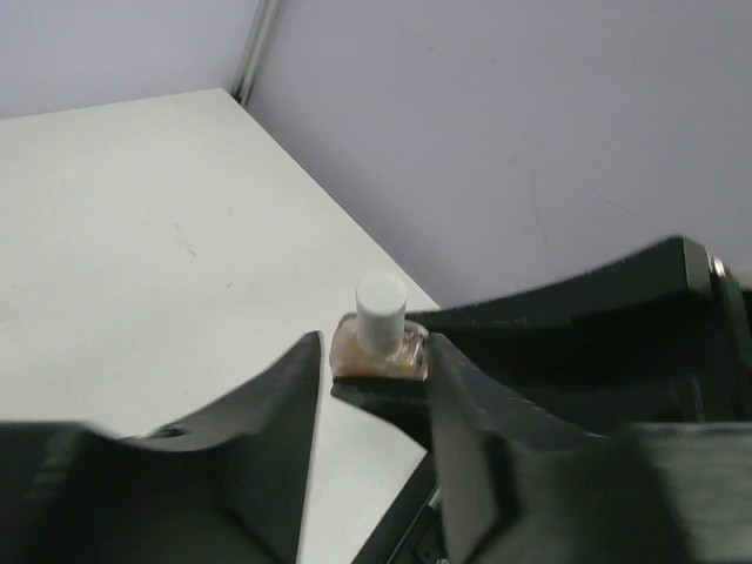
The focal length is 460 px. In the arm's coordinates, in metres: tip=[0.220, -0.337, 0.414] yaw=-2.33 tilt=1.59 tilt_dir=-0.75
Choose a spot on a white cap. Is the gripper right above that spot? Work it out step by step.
White cap: at (382, 293)
Where the gripper would land: (373, 342)
Offset right in the picture ≈ -0.004 m
Offset up in the picture ≈ 0.007 m
Picture right, in the arm's axes = (cos(yaw), sin(yaw)) = (cos(-2.33), sin(-2.33)) = (-0.688, -0.725)
Picture up, in the arm's axes = (-sin(yaw), cos(yaw)) = (0.725, -0.688)
Move = offset right * picture right + offset up * picture up = -0.004 * (-0.688, -0.725) + 0.007 * (0.725, -0.688) = (0.008, -0.002) m
Target = tip + move = (0.220, -0.337) + (0.008, -0.002) = (0.228, -0.339) m
Distance to move = sqrt(0.008^2 + (-0.002)^2) = 0.008 m
Lined up (within 0.02 m)? 0.008 < 0.02, so yes
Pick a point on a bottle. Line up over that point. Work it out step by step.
Bottle: at (374, 341)
Where the gripper would land: (373, 342)
Offset right in the picture ≈ 0.002 m
Offset up in the picture ≈ 0.003 m
Picture right, in the arm's axes = (cos(yaw), sin(yaw)) = (cos(-2.33), sin(-2.33)) = (-0.688, -0.725)
Picture up, in the arm's axes = (-sin(yaw), cos(yaw)) = (0.725, -0.688)
Move = offset right * picture right + offset up * picture up = 0.002 * (-0.688, -0.725) + 0.003 * (0.725, -0.688) = (0.001, -0.004) m
Target = tip + move = (0.220, -0.337) + (0.001, -0.004) = (0.221, -0.341) m
Distance to move = sqrt(0.001^2 + (-0.004)^2) = 0.004 m
Lined up already (within 0.02 m)? 0.004 < 0.02, so yes
